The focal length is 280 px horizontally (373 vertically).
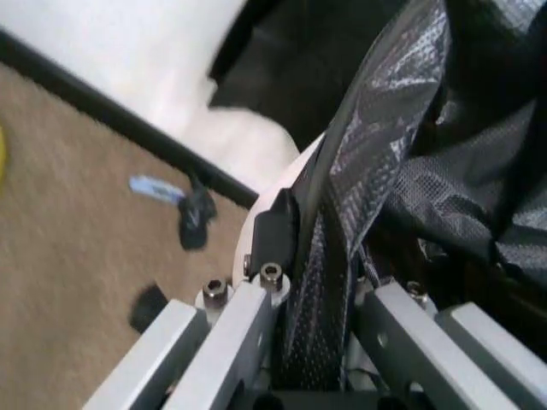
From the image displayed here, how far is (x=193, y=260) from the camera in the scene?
0.531 metres

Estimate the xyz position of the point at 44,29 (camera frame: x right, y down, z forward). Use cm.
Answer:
(-30.6, -17.9, 36.7)

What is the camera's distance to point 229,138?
1.645 ft

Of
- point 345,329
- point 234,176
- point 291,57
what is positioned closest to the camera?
point 345,329

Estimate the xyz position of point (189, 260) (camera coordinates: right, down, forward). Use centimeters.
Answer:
(-15.7, 7.5, 52.6)

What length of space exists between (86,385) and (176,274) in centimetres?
17.6

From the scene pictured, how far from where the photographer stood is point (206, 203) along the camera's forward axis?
0.580 meters

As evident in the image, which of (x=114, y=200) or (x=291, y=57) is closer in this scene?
(x=291, y=57)

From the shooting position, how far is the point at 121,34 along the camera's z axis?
0.369 m

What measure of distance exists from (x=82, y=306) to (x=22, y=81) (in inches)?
10.55

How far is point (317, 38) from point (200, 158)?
301 mm

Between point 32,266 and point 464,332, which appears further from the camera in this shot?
point 32,266

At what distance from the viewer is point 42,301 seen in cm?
36.6

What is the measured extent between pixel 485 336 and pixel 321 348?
0.141 feet

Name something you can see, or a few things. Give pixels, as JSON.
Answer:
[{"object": "film", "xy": [342, 222]}]

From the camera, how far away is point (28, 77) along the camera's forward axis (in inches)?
16.20

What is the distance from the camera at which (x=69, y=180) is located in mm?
422

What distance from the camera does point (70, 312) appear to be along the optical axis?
1.260 feet
